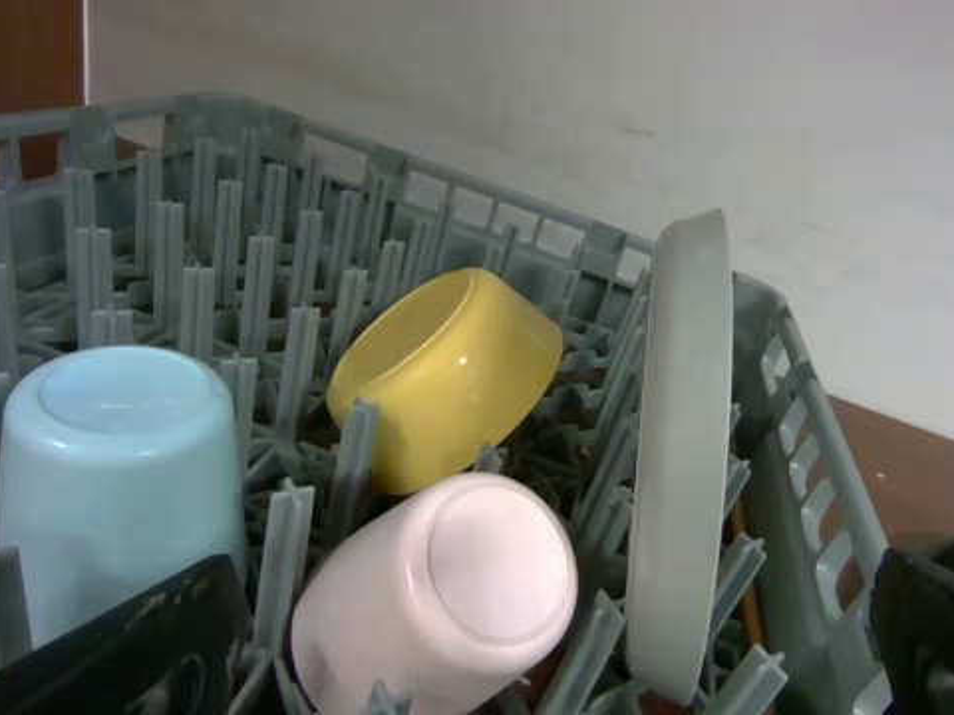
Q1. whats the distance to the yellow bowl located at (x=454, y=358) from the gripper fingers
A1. Roughly 0.179 m.

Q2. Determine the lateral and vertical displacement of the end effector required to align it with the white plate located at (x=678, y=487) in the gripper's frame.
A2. 0.031 m right / 0.034 m down.

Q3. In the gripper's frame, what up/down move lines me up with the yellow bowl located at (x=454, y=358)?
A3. 0.045 m down.

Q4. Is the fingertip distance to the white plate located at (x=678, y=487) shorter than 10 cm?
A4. Yes

